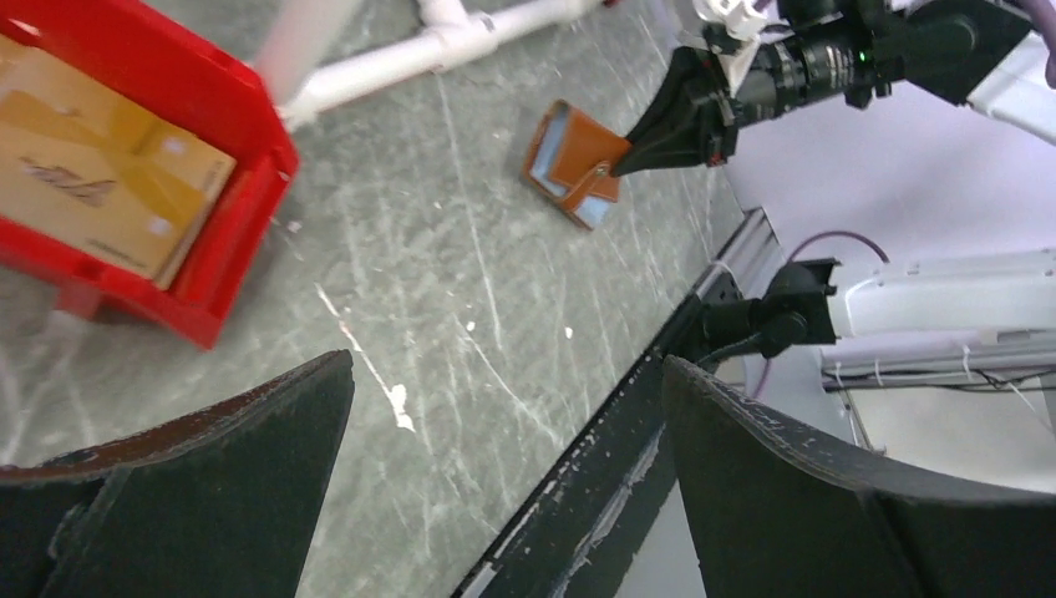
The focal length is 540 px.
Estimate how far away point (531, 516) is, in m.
0.411
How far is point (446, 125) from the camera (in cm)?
42.8
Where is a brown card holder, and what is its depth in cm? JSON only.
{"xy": [592, 146], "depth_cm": 44.7}
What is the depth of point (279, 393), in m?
0.109
